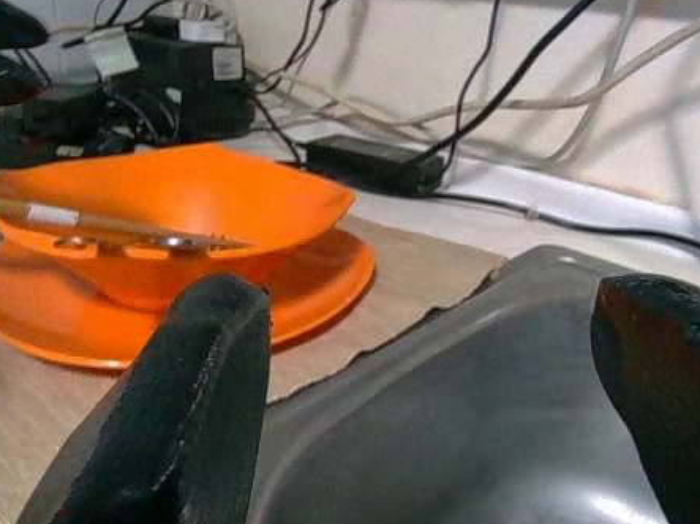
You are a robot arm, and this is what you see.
The orange plate at (40, 322) lies at a distance from the chopstick at (22, 212) of about 5.8 centimeters.
Between the steel sink at (515, 512) and the orange plate at (40, 322), the one that lies farther from the camera is the steel sink.
Seen from the camera, the chopstick at (22, 212) lies at a depth of 33.0 centimeters.
